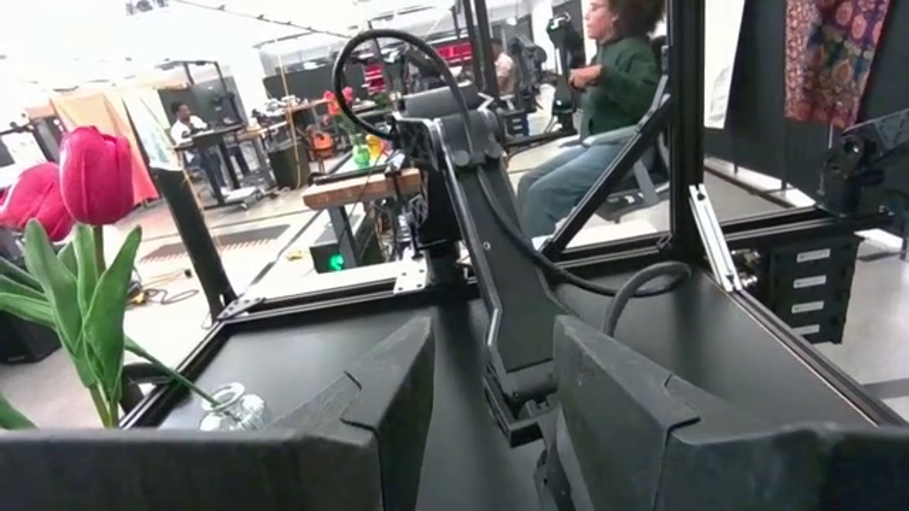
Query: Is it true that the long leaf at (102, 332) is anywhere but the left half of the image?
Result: no
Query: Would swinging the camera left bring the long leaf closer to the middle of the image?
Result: yes
